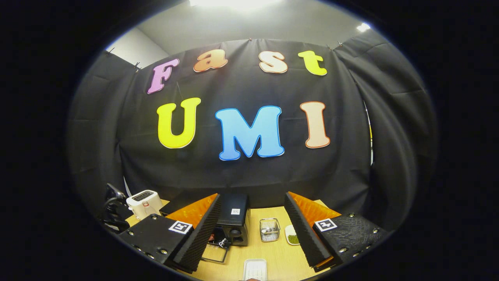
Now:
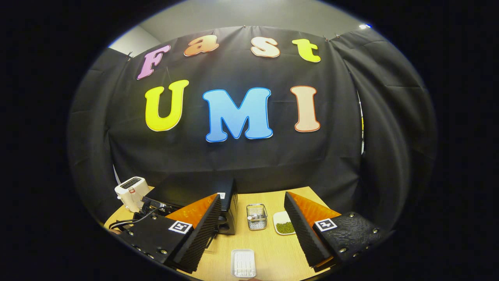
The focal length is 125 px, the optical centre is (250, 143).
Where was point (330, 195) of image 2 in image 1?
[341, 206]
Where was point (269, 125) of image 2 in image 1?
[280, 143]
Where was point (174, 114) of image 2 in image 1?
[188, 132]
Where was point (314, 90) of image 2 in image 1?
[323, 105]
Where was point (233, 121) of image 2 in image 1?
[245, 140]
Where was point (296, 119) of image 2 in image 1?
[307, 135]
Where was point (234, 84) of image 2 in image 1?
[245, 102]
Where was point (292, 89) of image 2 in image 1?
[302, 105]
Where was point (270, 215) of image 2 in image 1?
[282, 228]
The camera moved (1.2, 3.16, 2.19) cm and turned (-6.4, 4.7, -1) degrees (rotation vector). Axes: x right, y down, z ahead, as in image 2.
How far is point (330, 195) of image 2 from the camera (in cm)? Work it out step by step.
In image 1: (341, 206)
Lens distortion: too large to triangulate
Depth ~ 60.8 cm
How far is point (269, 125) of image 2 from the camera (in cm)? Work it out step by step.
In image 1: (280, 143)
Lens distortion: small
Corrected for the turn = (280, 143) rotated by (6.4, -4.7, 1) degrees = (270, 130)
Parallax in y = 130 - 125 = 5 px, too small to triangulate
Depth ~ 60.9 cm
